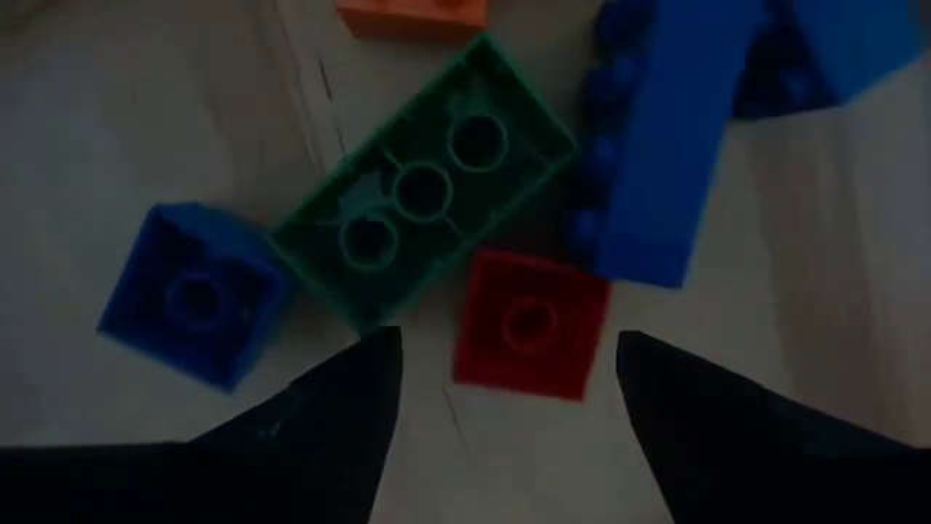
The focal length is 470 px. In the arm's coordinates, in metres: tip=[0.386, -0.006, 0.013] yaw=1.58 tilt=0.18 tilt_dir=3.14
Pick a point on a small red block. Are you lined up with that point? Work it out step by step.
Small red block: pixel (531, 323)
Going straight down, the gripper lands at: (515, 344)
Offset right in the image ~ 0.003 m
Offset up in the image ~ 0.005 m
Image right, in the arm's axes = (cos(yaw), sin(yaw)) = (cos(1.58), sin(1.58)) = (-0.009, 1.000)
Image up, in the arm's axes = (-sin(yaw), cos(yaw)) = (-1.000, -0.009)
Move = offset right * image right + offset up * image up = 0.003 * (-0.009, 1.000) + 0.005 * (-1.000, -0.009) = (-0.005, 0.003) m
New position = tip + move = (0.386, -0.006) + (-0.005, 0.003) = (0.381, -0.003) m
Distance to move = sqrt((-0.005)**2 + 0.003**2) = 0.006 m
Lined up (within 0.02 m)? 0.006 < 0.02, so yes
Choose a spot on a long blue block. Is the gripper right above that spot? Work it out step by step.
Long blue block: pixel (662, 146)
Going straight down, the gripper lands at: (515, 344)
Offset right in the image ~ 0.026 m
Offset up in the image ~ 0.045 m
Image right, in the arm's axes = (cos(yaw), sin(yaw)) = (cos(1.58), sin(1.58)) = (-0.009, 1.000)
Image up, in the arm's axes = (-sin(yaw), cos(yaw)) = (-1.000, -0.009)
Move = offset right * image right + offset up * image up = 0.026 * (-0.009, 1.000) + 0.045 * (-1.000, -0.009) = (-0.045, 0.026) m
New position = tip + move = (0.386, -0.006) + (-0.045, 0.026) = (0.341, 0.020) m
Distance to move = sqrt((-0.045)**2 + 0.026**2) = 0.052 m
Lined up (within 0.02 m)? 0.052 >= 0.02, so no
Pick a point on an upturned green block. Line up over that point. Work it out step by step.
Upturned green block: pixel (424, 191)
Going straight down, the gripper lands at: (515, 344)
Offset right in the image ~ -0.021 m
Offset up in the image ~ 0.035 m
Image right, in the arm's axes = (cos(yaw), sin(yaw)) = (cos(1.58), sin(1.58)) = (-0.009, 1.000)
Image up, in the arm's axes = (-sin(yaw), cos(yaw)) = (-1.000, -0.009)
Move = offset right * image right + offset up * image up = -0.021 * (-0.009, 1.000) + 0.035 * (-1.000, -0.009) = (-0.035, -0.021) m
New position = tip + move = (0.386, -0.006) + (-0.035, -0.021) = (0.351, -0.027) m
Distance to move = sqrt((-0.035)**2 + (-0.021)**2) = 0.041 m
Lined up before moving (within 0.02 m)? 0.041 >= 0.02, so no
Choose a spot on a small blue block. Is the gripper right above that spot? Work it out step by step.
Small blue block: pixel (191, 297)
Going straight down, the gripper lands at: (515, 344)
Offset right in the image ~ -0.074 m
Offset up in the image ~ 0.011 m
Image right, in the arm's axes = (cos(yaw), sin(yaw)) = (cos(1.58), sin(1.58)) = (-0.009, 1.000)
Image up, in the arm's axes = (-sin(yaw), cos(yaw)) = (-1.000, -0.009)
Move = offset right * image right + offset up * image up = -0.074 * (-0.009, 1.000) + 0.011 * (-1.000, -0.009) = (-0.010, -0.074) m
New position = tip + move = (0.386, -0.006) + (-0.010, -0.074) = (0.376, -0.080) m
Distance to move = sqrt((-0.010)**2 + (-0.074)**2) = 0.075 m
Lined up (within 0.02 m)? 0.075 >= 0.02, so no
